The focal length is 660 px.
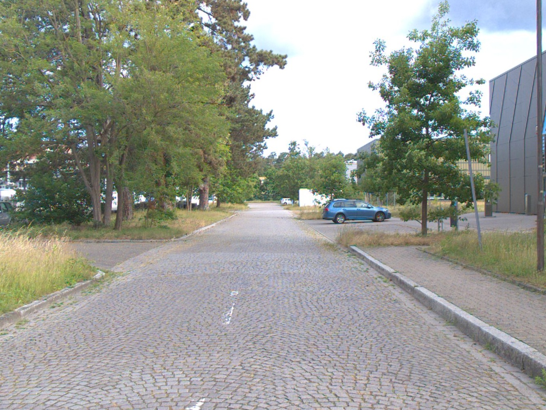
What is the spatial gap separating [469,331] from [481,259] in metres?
6.00

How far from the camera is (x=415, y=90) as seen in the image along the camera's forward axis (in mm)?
22437

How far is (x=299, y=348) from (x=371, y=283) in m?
6.04

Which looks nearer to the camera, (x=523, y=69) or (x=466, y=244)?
(x=466, y=244)

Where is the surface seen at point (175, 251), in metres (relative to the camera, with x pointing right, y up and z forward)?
(-3.06, -1.39, 20.62)

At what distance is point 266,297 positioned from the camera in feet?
34.0

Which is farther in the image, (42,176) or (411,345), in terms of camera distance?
(42,176)

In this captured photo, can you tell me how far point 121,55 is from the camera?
23.9 meters

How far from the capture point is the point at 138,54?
26.4 metres

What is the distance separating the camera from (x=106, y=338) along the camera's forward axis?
7412 mm

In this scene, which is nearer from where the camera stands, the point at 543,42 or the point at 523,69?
the point at 543,42

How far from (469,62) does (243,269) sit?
11.3 meters

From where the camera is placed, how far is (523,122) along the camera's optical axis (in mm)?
45054

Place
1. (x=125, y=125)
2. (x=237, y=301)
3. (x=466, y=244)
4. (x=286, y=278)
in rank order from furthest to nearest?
(x=125, y=125) → (x=466, y=244) → (x=286, y=278) → (x=237, y=301)

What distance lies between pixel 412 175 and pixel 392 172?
2.34 meters

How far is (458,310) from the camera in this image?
8.84 m

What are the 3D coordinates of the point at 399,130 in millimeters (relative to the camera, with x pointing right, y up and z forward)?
(4045, 2279, 21062)

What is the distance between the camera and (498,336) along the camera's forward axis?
726cm

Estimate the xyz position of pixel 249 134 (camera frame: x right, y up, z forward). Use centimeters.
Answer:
(-209, 609, 5957)

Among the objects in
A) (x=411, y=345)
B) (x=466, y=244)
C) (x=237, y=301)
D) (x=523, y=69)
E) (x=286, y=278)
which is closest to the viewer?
(x=411, y=345)

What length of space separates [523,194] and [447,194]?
87.5ft

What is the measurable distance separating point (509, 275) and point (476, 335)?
4064 mm

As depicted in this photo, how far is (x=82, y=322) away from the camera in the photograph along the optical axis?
28.5 ft
